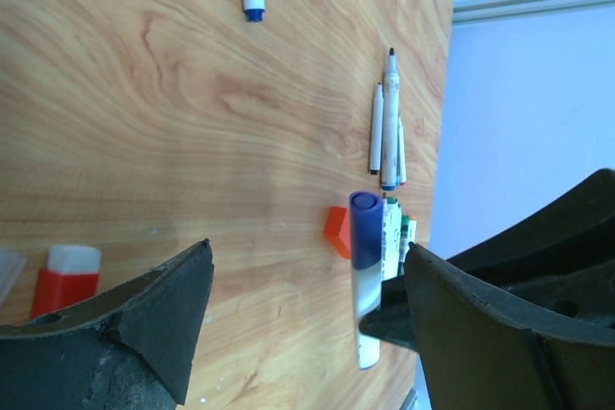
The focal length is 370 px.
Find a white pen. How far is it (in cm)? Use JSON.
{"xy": [389, 134], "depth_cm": 36.6}
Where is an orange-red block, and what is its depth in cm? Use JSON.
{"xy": [336, 231], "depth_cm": 27.6}
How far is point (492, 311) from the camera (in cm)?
8.3
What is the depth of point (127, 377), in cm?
7.6
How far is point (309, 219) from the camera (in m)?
0.26
